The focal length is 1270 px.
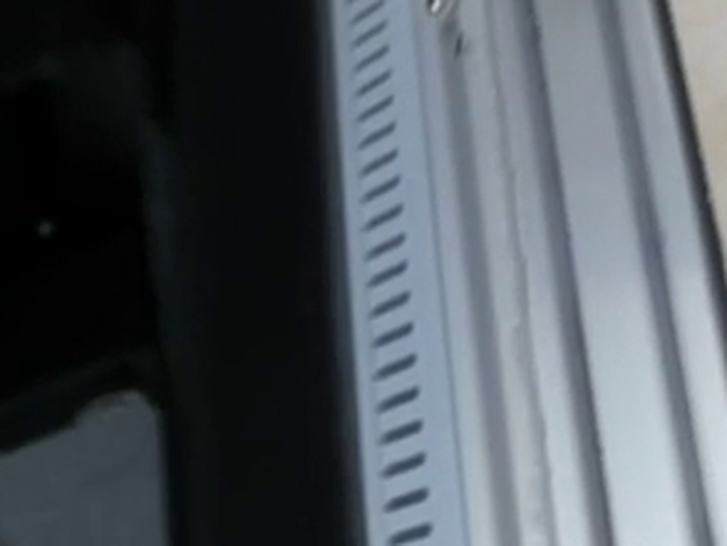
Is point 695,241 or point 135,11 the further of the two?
point 695,241

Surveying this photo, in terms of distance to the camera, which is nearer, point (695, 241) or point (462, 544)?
point (695, 241)

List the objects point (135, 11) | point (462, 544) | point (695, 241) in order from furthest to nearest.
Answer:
point (462, 544) → point (695, 241) → point (135, 11)

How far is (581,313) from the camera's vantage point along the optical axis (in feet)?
1.159

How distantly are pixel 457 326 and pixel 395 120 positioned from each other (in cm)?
8.5

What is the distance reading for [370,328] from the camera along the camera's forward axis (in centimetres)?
41.0

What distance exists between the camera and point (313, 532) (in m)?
0.076

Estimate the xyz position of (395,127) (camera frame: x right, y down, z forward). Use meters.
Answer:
(0.011, -0.050, 0.431)

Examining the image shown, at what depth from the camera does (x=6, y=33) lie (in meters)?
0.083

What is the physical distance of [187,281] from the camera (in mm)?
77

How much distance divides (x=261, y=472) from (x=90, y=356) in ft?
0.262

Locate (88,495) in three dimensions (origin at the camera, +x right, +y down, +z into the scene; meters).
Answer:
(-0.110, 0.088, 0.496)

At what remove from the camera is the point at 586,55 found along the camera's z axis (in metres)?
0.380

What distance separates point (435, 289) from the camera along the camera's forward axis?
395 millimetres

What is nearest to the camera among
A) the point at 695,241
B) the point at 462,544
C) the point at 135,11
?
the point at 135,11

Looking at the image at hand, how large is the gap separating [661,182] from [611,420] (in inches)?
2.68

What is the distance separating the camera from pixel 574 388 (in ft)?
1.142

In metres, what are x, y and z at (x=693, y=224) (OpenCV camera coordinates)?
(0.089, -0.013, 0.336)

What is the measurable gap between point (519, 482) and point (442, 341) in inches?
2.19

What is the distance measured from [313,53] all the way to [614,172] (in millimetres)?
289

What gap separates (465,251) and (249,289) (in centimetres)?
31.6

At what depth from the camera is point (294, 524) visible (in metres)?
0.075
